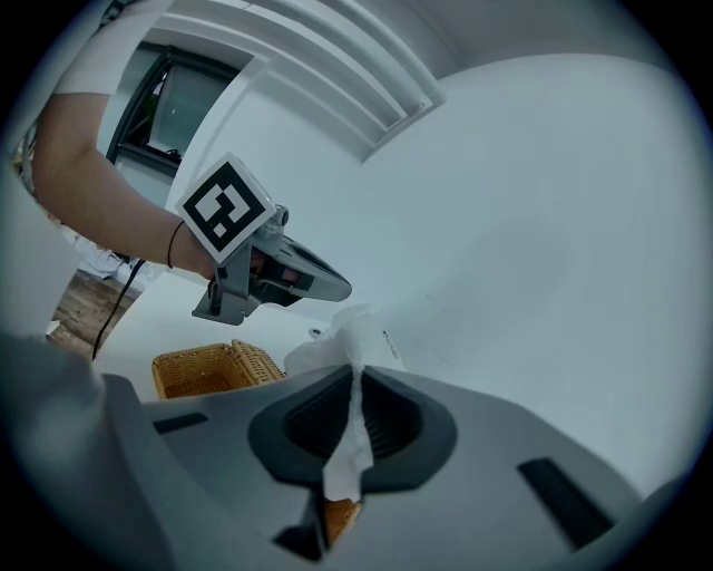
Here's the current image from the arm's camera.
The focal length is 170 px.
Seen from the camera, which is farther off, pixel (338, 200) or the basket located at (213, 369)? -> Probably pixel (338, 200).
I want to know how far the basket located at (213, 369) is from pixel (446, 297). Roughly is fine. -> Approximately 49 cm.
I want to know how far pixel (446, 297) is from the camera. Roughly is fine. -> I'd say 34 cm.
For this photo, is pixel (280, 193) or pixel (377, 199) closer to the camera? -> I'd say pixel (377, 199).
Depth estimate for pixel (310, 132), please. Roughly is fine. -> Depth: 79 cm.
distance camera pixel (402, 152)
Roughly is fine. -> About 67 cm from the camera.
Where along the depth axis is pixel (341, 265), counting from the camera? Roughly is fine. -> Roughly 72 cm from the viewpoint.
